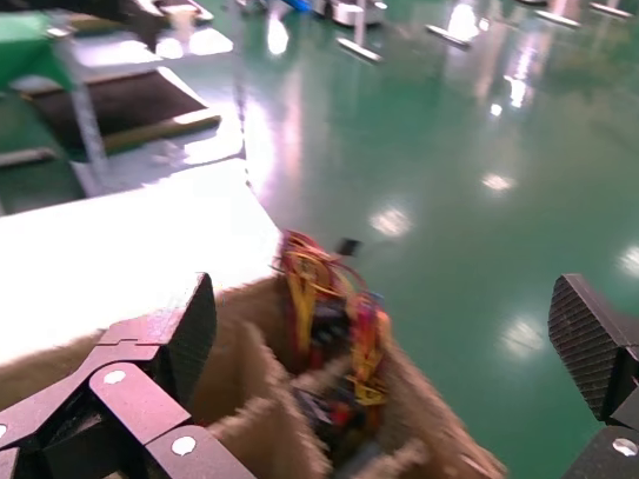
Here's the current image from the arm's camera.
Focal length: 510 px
Q1. What's the distance to pixel column 158, row 290 from the camera position, in m? Just the number.
A1. 0.87

Q2. Guess how far pixel column 274, row 365 is from the lens. Measure in m. Just the number.
A2. 0.42

Q3. What's the distance from my viewpoint to pixel column 504, row 150, in m? Just the number.
A3. 2.78

Q4. Which is more close to camera, pixel column 125, row 134 or pixel column 300, row 167?
A4. pixel column 125, row 134

Q5. I want to know how far pixel column 140, row 180 is from the camera. Measure in m. Just the number.
A5. 1.67

Q6. I need to know: is pixel column 428, row 231 over 4 meters from the camera?
A6. no

Q7. Please compute the straight-line distance between pixel column 274, row 365 and pixel column 158, row 290. Measure in m. Just the number.
A7. 0.50

